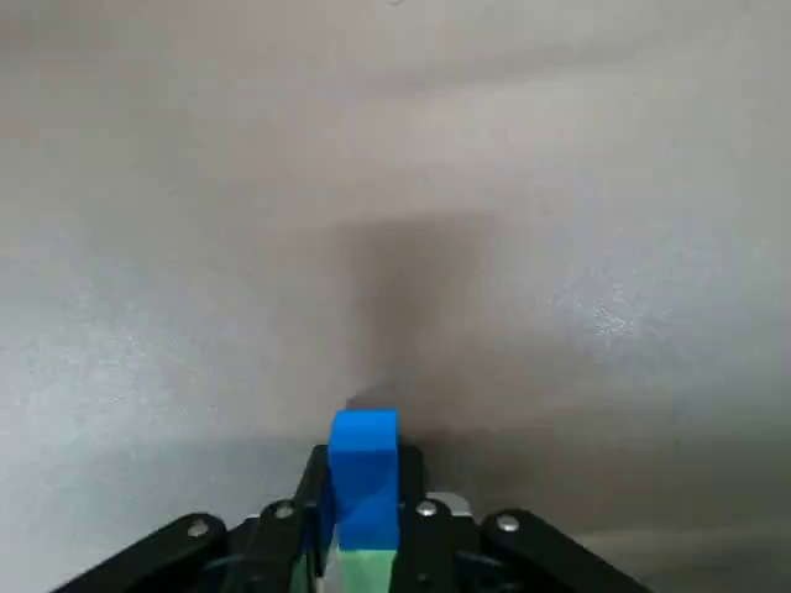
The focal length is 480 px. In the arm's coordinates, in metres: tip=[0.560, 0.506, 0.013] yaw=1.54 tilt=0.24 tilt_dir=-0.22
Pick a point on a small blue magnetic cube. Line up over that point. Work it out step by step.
Small blue magnetic cube: at (363, 439)
Spot straight below the gripper: (370, 466)
Offset right in the picture: about 0.000 m
Offset up in the picture: about 0.022 m
Picture right, in the arm's axes = (cos(yaw), sin(yaw)) = (cos(1.54), sin(1.54)) = (0.031, 1.000)
Picture up, in the arm's axes = (-sin(yaw), cos(yaw)) = (-1.000, 0.031)
Move = offset right * picture right + offset up * picture up = 0.000 * (0.031, 1.000) + 0.022 * (-1.000, 0.031) = (-0.022, 0.001) m
Target = tip + move = (0.560, 0.506) + (-0.022, 0.001) = (0.538, 0.507) m
Length of the move = sqrt((-0.022)^2 + 0.001^2) = 0.022 m
Lined up before moving (within 0.02 m)? 0.022 >= 0.02, so no
